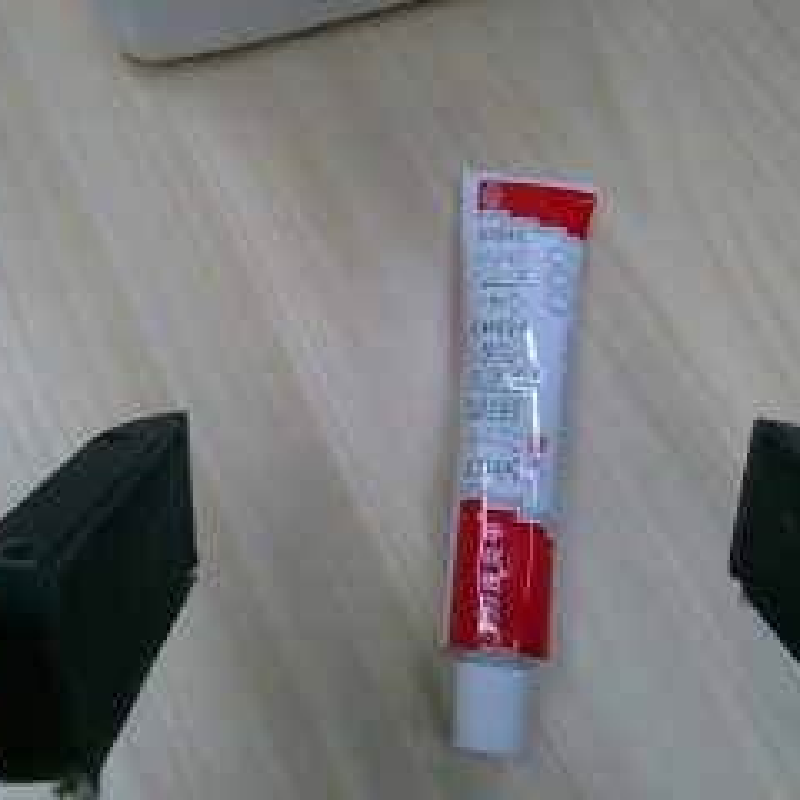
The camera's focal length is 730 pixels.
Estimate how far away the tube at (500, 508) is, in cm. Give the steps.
Physical span ≈ 13.2 cm
Opposite edges: (478, 750), (530, 179)
Apparent span = sqrt((530 - 478)^2 + (750 - 179)^2) = 573 px
Distance = focal length * physical span / apparent span = 730 * 13.2 / 573 = 16.8 cm
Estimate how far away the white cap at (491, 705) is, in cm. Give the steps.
Physical span ≈ 1.6 cm
Opposite edges: (488, 751), (494, 664)
Apparent span = sqrt((494 - 488)^2 + (751 - 664)^2) = 87 px
Distance = focal length * physical span / apparent span = 730 * 1.6 / 87 = 13.4 cm
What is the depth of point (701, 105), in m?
0.21
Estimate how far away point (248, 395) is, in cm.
16.5
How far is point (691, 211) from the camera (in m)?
0.20
